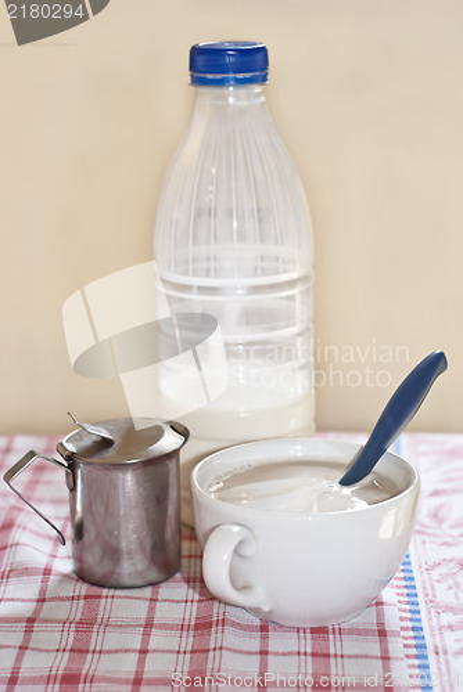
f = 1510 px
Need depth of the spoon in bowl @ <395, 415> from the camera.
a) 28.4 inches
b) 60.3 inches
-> a
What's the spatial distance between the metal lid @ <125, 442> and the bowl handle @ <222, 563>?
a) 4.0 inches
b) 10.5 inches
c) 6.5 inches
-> a
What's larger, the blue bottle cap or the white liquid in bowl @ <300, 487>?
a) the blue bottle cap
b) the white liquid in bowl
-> b
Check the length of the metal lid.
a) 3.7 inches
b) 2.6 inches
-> b
